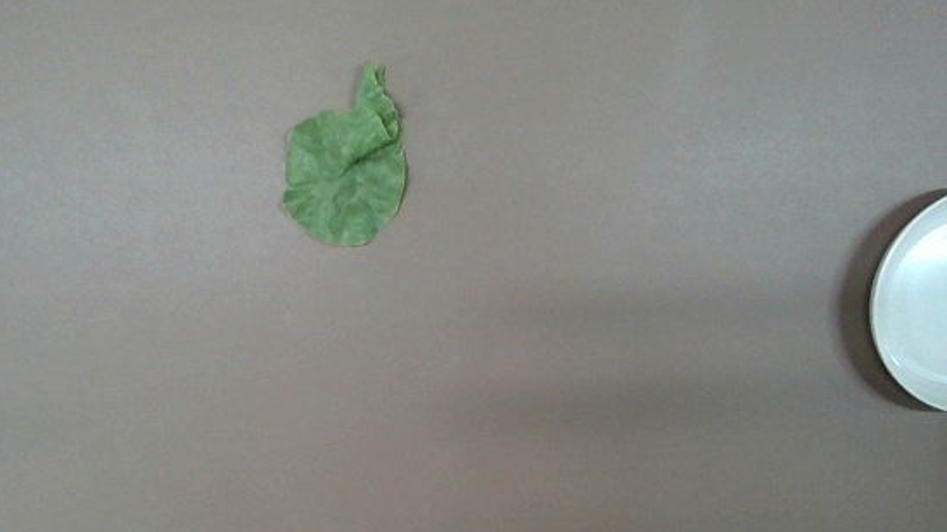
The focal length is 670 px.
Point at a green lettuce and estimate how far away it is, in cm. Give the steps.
Position in the image: (348, 180)
Edge pixels: (286, 149), (404, 157)
Size in pixels = sqrt((404 - 286)**2 + (157 - 149)**2) = 118 px
True size ~ 10.1 cm
Distance from the camera = focal length * true size / size in pixels = 670 * 10.1 / 118 = 57.3 cm
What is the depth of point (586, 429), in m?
0.605
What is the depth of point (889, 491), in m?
0.613
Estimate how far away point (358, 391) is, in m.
0.600
